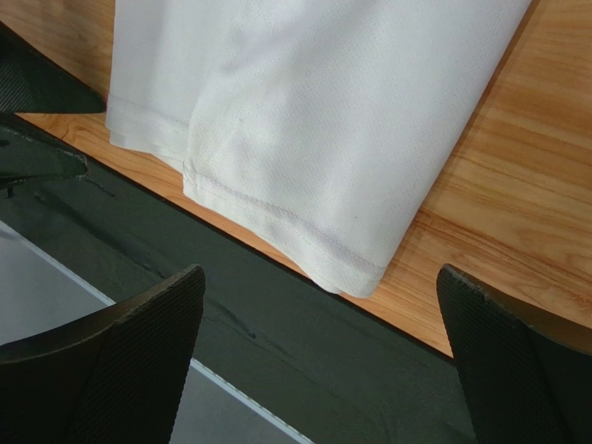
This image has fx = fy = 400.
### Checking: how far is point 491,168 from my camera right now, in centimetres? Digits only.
15.6

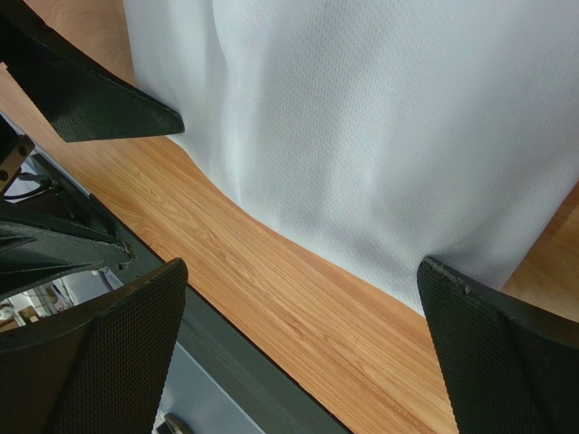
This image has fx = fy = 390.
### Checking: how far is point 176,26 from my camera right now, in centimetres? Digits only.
18.1

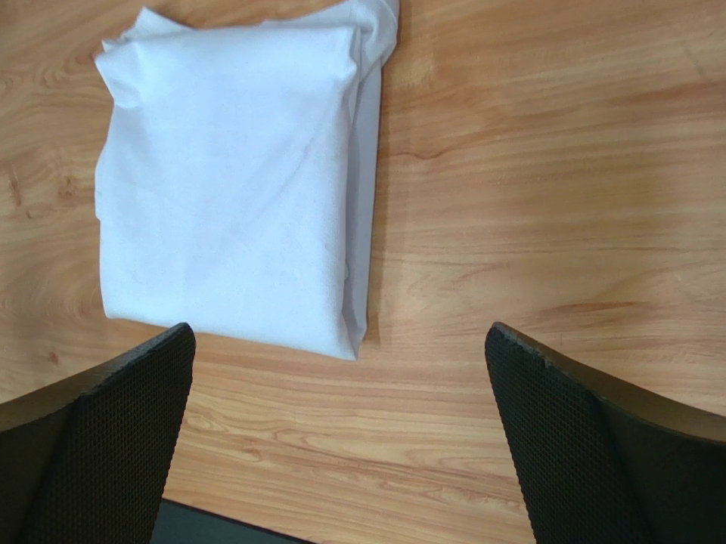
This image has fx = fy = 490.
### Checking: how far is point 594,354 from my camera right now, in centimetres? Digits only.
23.7

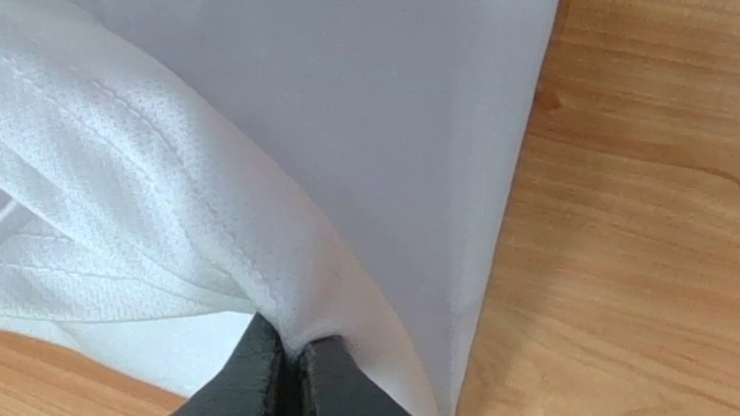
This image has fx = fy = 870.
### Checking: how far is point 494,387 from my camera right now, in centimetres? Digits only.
25.9

